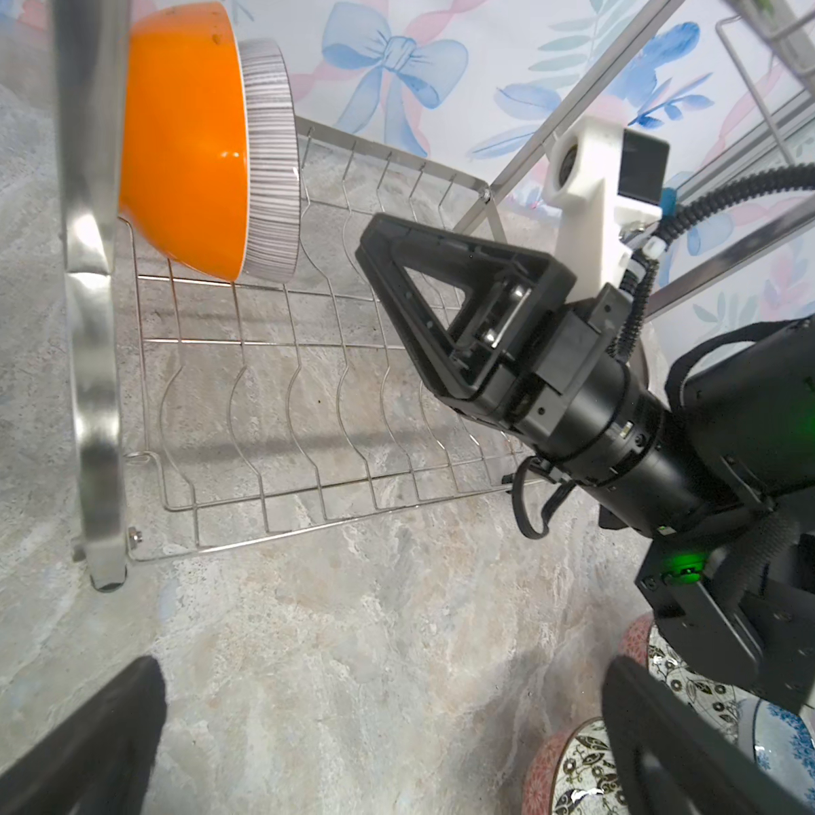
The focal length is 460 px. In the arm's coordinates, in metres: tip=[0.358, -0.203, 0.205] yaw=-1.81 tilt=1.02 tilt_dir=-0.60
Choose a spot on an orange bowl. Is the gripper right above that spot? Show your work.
Orange bowl: pixel (184, 141)
Going straight down, the gripper lands at: (204, 671)
Offset right in the picture ≈ -0.064 m
Offset up in the picture ≈ 0.187 m
Picture right, in the arm's axes = (cos(yaw), sin(yaw)) = (cos(-1.81), sin(-1.81)) = (-0.237, -0.972)
Picture up, in the arm's axes = (-sin(yaw), cos(yaw)) = (0.972, -0.237)
Move = offset right × picture right + offset up × picture up = -0.064 × (-0.237, -0.972) + 0.187 × (0.972, -0.237) = (0.197, 0.018) m
New position = tip + move = (0.358, -0.203) + (0.197, 0.018) = (0.555, -0.185) m
Length of the move = √(0.197² + 0.018²) = 0.198 m
Lined up (within 0.02 m)? 0.198 ≥ 0.02, so no
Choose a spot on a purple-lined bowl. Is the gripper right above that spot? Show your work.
Purple-lined bowl: pixel (269, 161)
Going straight down, the gripper lands at: (204, 671)
Offset right in the picture ≈ -0.029 m, ignoring height (the point only appears right of the landing spot because of the viewpoint)
Offset up in the picture ≈ 0.197 m
Picture right, in the arm's axes = (cos(yaw), sin(yaw)) = (cos(-1.81), sin(-1.81)) = (-0.237, -0.972)
Picture up, in the arm's axes = (-sin(yaw), cos(yaw)) = (0.972, -0.237)
Move = offset right × picture right + offset up × picture up = -0.029 × (-0.237, -0.972) + 0.197 × (0.972, -0.237) = (0.198, -0.019) m
New position = tip + move = (0.358, -0.203) + (0.198, -0.019) = (0.556, -0.222) m
Length of the move = √(0.198² + (-0.019)²) = 0.199 m
Lined up (within 0.02 m)? 0.199 ≥ 0.02, so no
